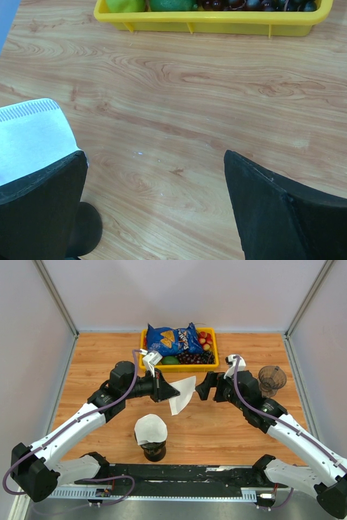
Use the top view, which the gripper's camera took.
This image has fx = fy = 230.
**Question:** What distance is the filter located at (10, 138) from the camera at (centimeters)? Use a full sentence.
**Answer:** The camera sees the filter located at (10, 138) at a depth of 13.3 cm.

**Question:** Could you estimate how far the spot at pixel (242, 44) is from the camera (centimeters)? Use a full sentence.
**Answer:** In this image, the depth of the spot at pixel (242, 44) is roughly 38.0 cm.

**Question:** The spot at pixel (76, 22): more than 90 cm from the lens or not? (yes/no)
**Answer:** no

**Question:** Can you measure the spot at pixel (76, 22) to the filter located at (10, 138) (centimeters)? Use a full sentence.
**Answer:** The direct distance between the spot at pixel (76, 22) and the filter located at (10, 138) works out to 48.6 cm.

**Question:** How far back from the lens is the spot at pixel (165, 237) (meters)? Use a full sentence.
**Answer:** In camera coordinates, the spot at pixel (165, 237) has a depth of 0.358 m.

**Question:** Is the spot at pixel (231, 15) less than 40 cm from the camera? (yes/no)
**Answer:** yes

